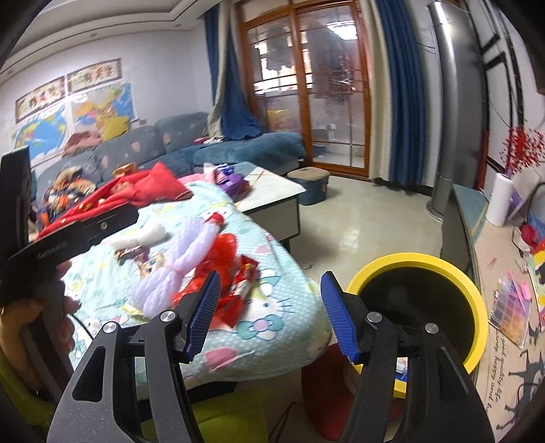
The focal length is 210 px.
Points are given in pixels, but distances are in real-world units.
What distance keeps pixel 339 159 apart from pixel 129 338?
2.570 metres

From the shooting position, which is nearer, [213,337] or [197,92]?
[213,337]

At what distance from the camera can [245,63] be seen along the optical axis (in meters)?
2.241

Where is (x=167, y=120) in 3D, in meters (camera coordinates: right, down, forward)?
(-1.503, -1.504, 2.504)

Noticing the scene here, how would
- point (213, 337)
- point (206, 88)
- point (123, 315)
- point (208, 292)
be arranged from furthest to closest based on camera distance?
point (206, 88) > point (123, 315) > point (213, 337) > point (208, 292)

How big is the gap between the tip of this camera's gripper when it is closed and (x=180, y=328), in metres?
0.069

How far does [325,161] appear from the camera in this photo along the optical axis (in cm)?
246.4

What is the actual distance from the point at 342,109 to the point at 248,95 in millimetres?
1304

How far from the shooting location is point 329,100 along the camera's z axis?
6.637 feet

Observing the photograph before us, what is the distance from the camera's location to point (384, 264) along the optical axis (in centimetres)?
33.8

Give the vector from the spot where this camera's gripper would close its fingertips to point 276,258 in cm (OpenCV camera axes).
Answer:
(0.7, 1.7, 19.2)

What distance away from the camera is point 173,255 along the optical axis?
0.794 feet

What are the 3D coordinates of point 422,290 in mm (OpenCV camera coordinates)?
(306, 134, 325)

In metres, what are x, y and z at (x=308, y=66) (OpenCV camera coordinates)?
(0.440, -1.861, 1.927)

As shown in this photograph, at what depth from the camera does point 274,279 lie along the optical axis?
0.915ft

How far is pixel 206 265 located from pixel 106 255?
1.037 feet

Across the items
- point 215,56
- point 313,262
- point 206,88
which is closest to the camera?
point 313,262

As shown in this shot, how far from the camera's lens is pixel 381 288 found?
34.9 cm

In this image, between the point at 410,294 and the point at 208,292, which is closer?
the point at 208,292

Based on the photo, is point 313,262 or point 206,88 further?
point 206,88

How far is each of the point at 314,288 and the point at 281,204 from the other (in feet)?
2.180

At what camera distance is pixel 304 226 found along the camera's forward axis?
1429 millimetres

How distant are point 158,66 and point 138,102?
0.710 meters

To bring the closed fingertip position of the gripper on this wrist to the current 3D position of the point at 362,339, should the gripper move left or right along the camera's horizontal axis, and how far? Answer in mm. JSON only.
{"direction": "right", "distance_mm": 33}

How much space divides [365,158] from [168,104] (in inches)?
115.95

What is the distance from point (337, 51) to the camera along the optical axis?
5.371ft

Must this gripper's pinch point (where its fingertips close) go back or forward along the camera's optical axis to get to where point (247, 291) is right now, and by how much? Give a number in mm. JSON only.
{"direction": "forward", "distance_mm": 117}
